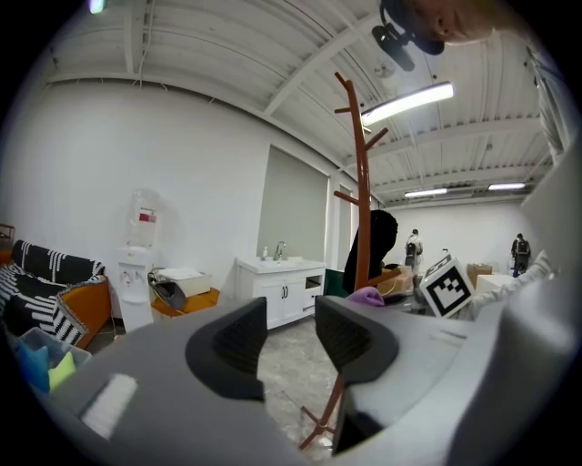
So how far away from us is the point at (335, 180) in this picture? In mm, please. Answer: 2659
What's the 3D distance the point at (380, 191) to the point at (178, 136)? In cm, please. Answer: 431.6
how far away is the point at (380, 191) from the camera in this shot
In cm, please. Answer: 334.8
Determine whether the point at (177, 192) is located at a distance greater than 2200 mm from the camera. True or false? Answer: False.
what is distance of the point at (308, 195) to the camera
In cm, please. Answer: 226.6
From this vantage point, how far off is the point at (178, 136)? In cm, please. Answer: 101.4
